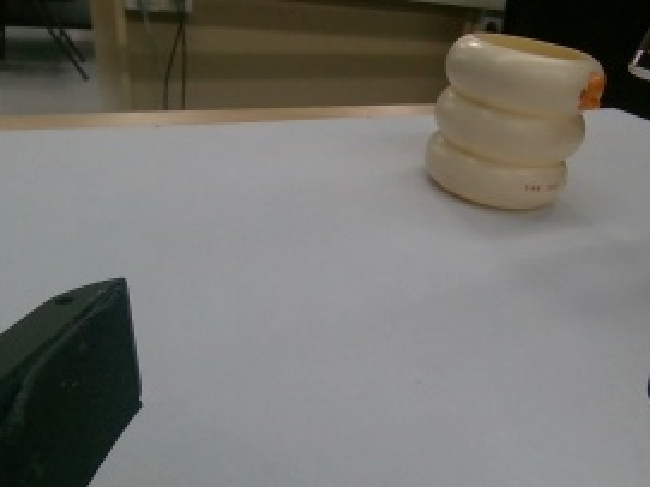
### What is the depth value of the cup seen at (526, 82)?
30.9 cm

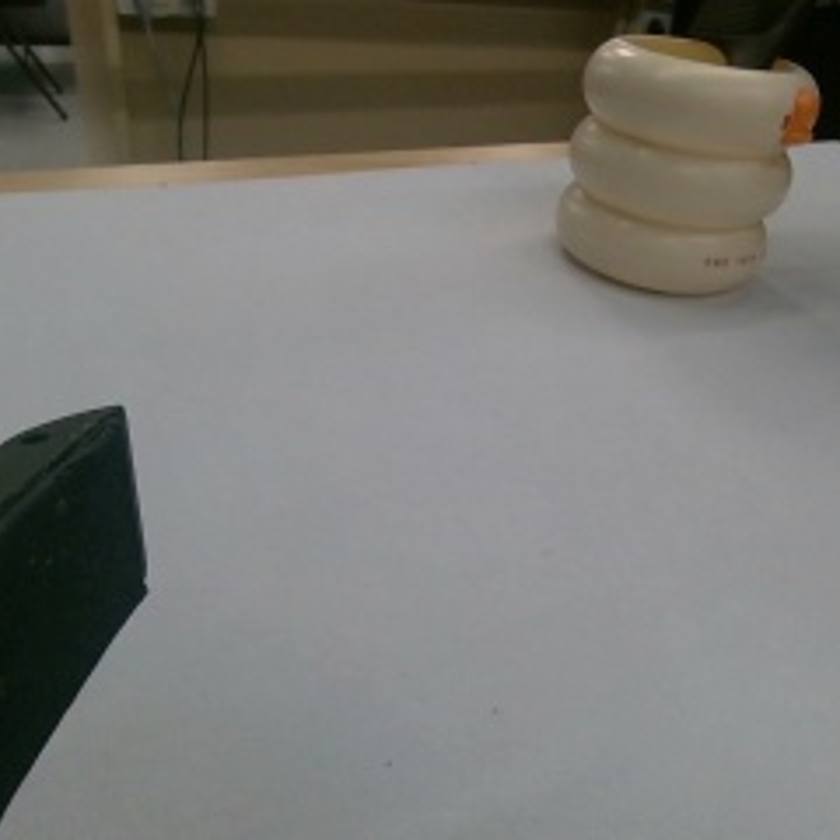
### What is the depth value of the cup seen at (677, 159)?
32.2 cm

